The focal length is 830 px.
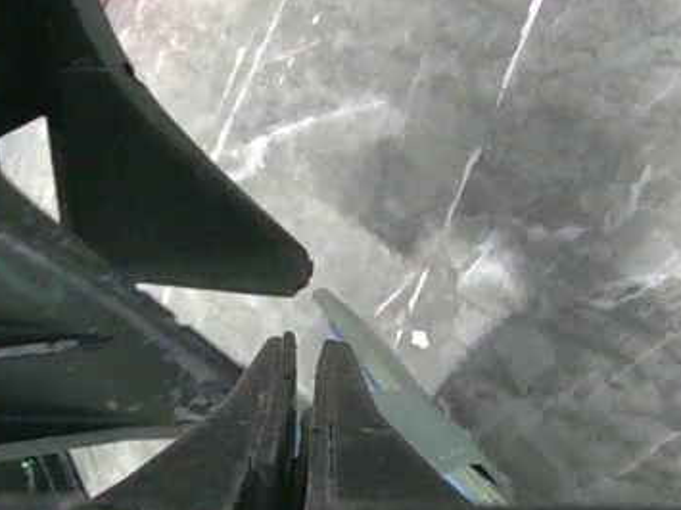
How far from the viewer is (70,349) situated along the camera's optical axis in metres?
0.176

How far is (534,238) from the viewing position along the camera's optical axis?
8.88 inches

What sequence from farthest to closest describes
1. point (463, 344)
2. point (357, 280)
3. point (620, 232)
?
point (357, 280) > point (463, 344) > point (620, 232)

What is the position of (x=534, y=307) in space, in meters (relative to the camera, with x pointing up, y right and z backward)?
(-0.014, 0.052, -0.225)

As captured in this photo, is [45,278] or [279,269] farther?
[279,269]

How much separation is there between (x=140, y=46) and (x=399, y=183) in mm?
226

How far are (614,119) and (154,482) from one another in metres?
0.159

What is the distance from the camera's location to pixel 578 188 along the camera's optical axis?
0.214 m

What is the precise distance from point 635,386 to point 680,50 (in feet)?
0.261

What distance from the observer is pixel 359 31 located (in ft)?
0.944

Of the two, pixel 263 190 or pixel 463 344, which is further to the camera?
pixel 263 190

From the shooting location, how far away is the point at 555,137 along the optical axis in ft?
0.719

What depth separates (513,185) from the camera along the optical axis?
232 millimetres

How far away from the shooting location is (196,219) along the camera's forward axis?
0.249 meters

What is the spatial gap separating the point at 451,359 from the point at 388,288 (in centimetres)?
3.6

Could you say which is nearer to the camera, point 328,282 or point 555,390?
point 555,390

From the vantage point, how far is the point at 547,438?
0.725 ft

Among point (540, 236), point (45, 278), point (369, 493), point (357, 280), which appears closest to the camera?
point (369, 493)

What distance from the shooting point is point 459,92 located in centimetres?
24.9

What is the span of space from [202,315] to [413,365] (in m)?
0.145

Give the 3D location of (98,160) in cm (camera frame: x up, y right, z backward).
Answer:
(2.8, -7.1, -24.6)

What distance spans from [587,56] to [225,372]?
12.0cm

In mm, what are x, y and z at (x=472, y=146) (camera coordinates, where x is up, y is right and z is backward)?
(32, 39, -244)
